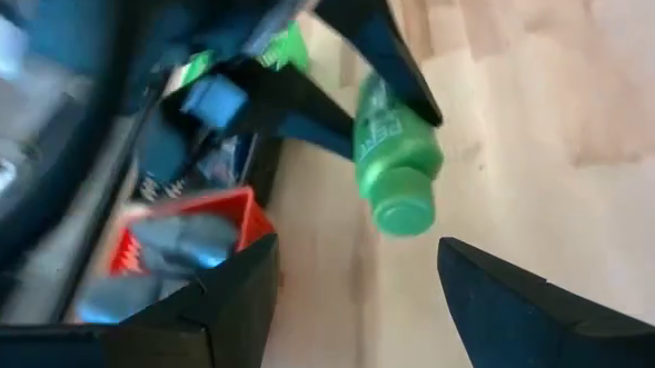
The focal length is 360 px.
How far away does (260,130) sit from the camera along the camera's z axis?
163mm

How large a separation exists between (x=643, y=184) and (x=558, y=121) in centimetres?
6.5

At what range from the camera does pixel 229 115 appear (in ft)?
0.510

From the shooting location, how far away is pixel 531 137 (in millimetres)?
257

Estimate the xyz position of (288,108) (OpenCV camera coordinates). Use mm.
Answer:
(-17, -33, 159)

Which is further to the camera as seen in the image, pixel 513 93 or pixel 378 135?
pixel 513 93

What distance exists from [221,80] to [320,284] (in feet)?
0.565

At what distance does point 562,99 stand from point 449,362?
20.1 cm

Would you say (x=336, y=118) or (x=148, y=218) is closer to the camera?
(x=336, y=118)

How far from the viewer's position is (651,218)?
0.201m

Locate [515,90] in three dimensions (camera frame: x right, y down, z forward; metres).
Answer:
(0.148, -0.073, 0.282)

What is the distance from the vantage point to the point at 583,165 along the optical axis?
0.231 metres

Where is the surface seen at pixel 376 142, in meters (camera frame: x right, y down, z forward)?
(0.019, -0.016, 0.138)

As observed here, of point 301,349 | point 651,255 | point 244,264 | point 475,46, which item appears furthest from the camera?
point 475,46

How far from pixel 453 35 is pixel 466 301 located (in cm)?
32.0

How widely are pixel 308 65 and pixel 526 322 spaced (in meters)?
0.400

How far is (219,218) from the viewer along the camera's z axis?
0.275m

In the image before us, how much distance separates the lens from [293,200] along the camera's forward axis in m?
0.326

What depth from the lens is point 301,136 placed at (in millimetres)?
166

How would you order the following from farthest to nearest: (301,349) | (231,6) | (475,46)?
(475,46) → (301,349) → (231,6)

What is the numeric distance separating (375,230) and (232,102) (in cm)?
15.9

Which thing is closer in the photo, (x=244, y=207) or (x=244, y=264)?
(x=244, y=264)

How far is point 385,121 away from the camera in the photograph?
0.472 feet
